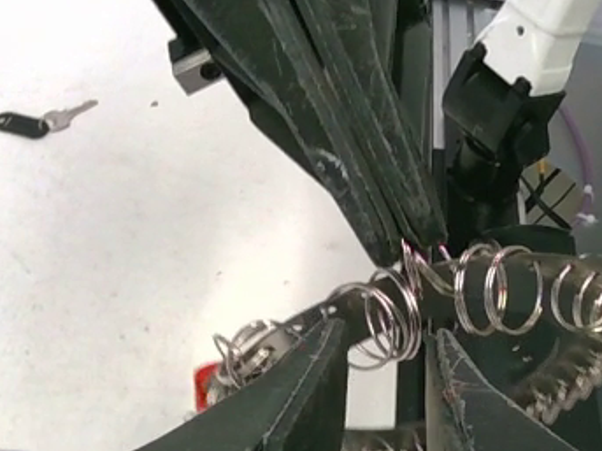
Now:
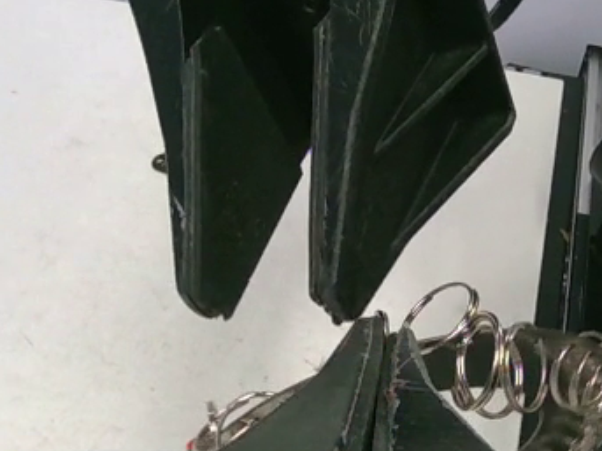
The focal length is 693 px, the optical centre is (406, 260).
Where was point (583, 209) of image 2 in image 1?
[438, 144]
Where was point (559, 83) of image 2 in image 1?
hidden
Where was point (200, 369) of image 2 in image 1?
[76, 327]
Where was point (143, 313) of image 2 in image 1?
[5, 278]
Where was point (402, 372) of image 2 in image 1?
on the gripper
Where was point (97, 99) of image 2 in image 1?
out of view
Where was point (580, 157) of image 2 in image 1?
[431, 95]
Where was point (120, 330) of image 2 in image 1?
out of view
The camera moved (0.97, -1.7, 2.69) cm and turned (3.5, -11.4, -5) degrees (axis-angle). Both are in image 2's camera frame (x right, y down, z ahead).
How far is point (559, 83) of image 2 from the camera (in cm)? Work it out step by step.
In image 1: hidden, so can't triangulate
Depth ≈ 75.6 cm
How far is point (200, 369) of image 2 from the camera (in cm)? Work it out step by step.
In image 1: (76, 327)
Lens distortion: small
Corrected for the turn = (76, 327) rotated by (-3.5, 11.4, 5) degrees = (225, 342)
Disparity in y = 342 − 369 = -27 px
Pixels from centre = 342 − 260 = 82 px
Depth = (focal length × move down − pixels from centre × move ahead) / disparity = (693 × (-1.7) − 82 × 2.69) / (-27) = (-1178.1 − 220.58) / (-27) = -1398.68 / (-27) = 51.8 cm
